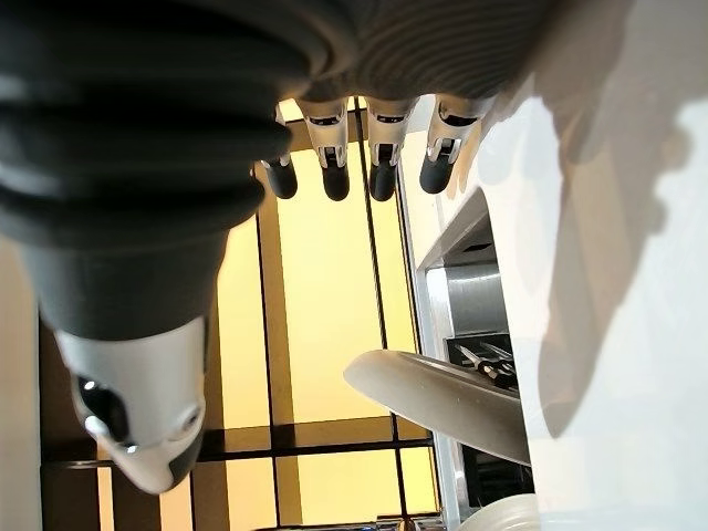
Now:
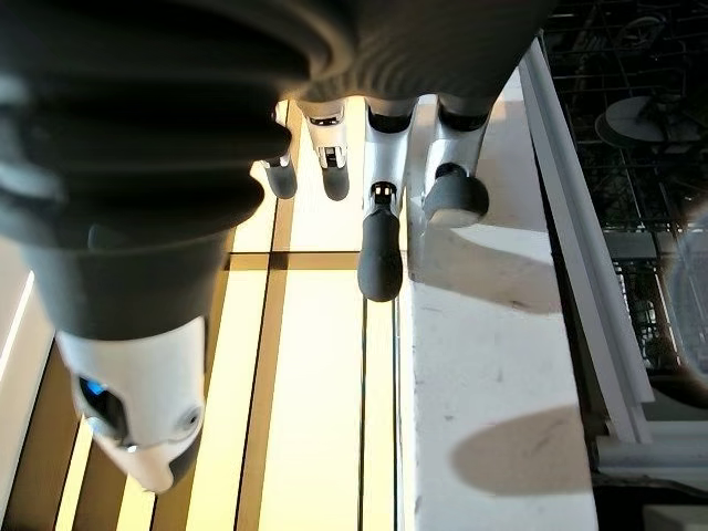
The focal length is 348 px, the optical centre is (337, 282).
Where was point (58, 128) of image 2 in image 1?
on the gripper
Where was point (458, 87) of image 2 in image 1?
on the gripper
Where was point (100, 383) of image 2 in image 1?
on the gripper
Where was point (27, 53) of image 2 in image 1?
on the gripper
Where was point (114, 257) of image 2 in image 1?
on the gripper
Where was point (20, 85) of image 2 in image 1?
on the gripper
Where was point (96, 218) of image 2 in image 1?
on the gripper
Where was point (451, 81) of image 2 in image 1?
on the gripper
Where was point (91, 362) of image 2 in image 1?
on the gripper
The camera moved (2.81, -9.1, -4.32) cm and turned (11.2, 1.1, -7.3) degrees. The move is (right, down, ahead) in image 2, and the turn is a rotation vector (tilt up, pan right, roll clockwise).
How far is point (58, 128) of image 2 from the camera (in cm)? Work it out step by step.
Match in image 1: it moves with the camera, so can't triangulate
Depth by eye ≈ 4.5 cm
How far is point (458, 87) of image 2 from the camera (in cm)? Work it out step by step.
Match in image 1: it moves with the camera, so can't triangulate
Depth by eye ≈ 8.1 cm
